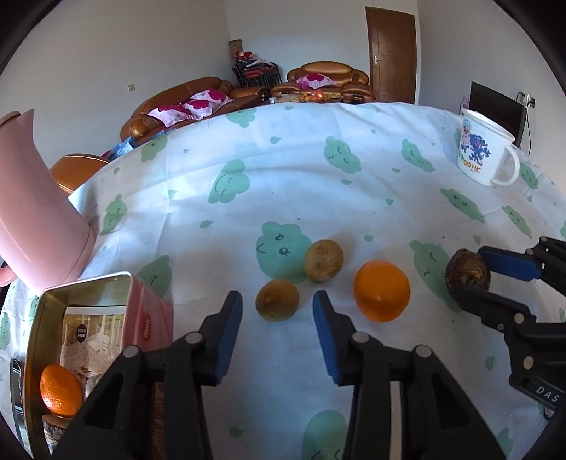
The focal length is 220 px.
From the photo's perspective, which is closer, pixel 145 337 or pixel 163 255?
pixel 145 337

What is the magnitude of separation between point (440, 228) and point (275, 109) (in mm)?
248

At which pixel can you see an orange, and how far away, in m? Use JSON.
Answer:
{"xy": [382, 290], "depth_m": 0.107}

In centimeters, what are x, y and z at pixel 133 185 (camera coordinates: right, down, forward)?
(-19.4, -7.7, 24.0)

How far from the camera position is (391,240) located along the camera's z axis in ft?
0.526

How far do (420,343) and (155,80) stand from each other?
10.653 feet

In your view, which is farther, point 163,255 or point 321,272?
point 163,255

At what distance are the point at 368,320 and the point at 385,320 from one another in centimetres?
1.5

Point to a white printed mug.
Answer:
[483, 153]

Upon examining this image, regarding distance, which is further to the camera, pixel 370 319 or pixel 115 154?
pixel 115 154

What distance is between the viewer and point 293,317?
13.1cm

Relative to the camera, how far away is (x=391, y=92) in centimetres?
281.8

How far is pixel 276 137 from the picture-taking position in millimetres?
257

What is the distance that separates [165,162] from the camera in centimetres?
24.5

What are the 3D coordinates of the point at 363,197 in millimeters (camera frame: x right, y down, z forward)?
(84, -43, 197)

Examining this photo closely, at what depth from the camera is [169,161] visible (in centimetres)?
24.5

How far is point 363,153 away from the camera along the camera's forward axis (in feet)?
0.844

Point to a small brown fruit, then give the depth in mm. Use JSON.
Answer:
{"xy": [277, 299], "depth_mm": 121}

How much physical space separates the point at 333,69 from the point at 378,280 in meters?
3.774

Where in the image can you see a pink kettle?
(32,219)

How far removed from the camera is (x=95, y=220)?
0.775 feet

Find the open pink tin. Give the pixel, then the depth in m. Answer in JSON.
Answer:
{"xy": [142, 304], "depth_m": 0.107}
